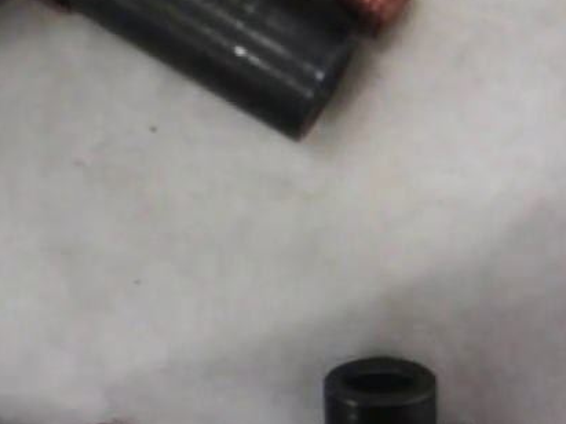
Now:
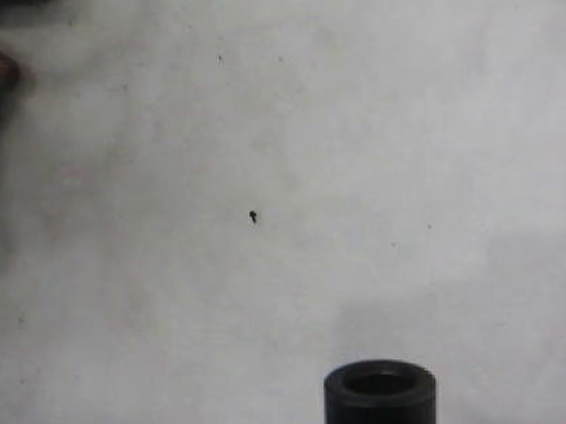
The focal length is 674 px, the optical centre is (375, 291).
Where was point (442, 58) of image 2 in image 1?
out of view
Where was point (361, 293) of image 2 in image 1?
out of view
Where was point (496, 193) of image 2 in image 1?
out of view
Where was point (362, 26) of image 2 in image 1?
out of view
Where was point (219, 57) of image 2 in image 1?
out of view
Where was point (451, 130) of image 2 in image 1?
out of view
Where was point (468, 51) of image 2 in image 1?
out of view
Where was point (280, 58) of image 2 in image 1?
out of view
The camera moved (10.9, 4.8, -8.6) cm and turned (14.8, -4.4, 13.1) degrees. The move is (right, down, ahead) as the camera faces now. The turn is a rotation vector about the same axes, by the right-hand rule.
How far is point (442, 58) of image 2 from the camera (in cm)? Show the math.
In image 1: out of view, so can't triangulate
Depth ≈ 18.0 cm
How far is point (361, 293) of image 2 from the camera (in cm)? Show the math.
In image 1: out of view, so can't triangulate
Depth ≈ 18.5 cm
